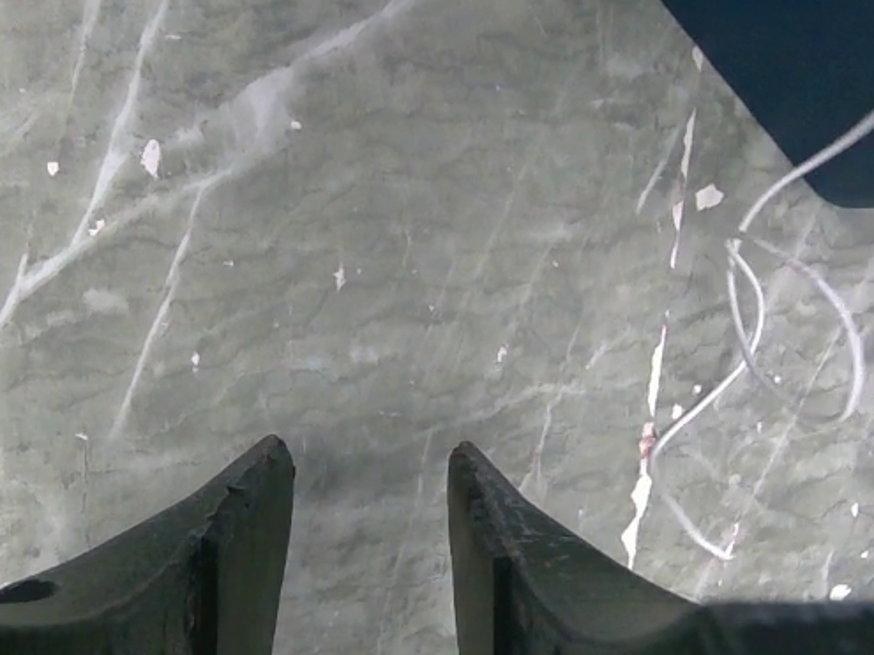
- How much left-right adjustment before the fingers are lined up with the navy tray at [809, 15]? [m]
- 0.096 m right
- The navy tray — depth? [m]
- 0.166 m
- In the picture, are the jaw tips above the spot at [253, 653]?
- yes
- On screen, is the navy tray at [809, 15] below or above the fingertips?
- above
